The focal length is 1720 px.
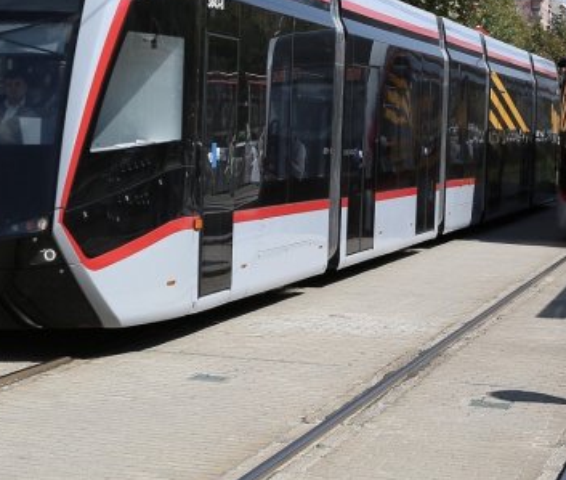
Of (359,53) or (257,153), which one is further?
(359,53)

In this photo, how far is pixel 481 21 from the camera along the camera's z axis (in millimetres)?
69007

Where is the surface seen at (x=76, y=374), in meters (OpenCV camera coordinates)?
(-1.39, 0.91, 11.53)

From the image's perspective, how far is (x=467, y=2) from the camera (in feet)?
208

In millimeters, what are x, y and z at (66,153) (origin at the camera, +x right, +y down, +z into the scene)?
(-1404, -561, 11108)

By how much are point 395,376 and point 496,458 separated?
2539mm

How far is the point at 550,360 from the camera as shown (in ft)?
43.0

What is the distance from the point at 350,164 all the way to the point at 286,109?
2614 mm

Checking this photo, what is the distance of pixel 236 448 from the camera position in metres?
9.11

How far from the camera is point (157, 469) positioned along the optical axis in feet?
27.8

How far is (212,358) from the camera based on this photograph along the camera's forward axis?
1251 centimetres

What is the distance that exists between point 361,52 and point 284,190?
11.3ft

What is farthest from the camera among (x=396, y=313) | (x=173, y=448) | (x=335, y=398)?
(x=396, y=313)

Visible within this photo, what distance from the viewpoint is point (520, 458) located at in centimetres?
919

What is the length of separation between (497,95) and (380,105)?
941 cm

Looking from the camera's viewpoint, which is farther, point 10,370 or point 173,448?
point 10,370

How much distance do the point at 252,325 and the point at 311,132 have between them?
2188mm

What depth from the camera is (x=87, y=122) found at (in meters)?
11.2

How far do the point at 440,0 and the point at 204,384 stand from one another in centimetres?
5060

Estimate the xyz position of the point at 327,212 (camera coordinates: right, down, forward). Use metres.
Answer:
(0.43, -0.26, 16.74)

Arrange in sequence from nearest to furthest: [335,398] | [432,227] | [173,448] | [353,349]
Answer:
1. [173,448]
2. [335,398]
3. [353,349]
4. [432,227]

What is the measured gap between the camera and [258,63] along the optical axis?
1415 cm

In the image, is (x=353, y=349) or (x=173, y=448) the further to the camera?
(x=353, y=349)
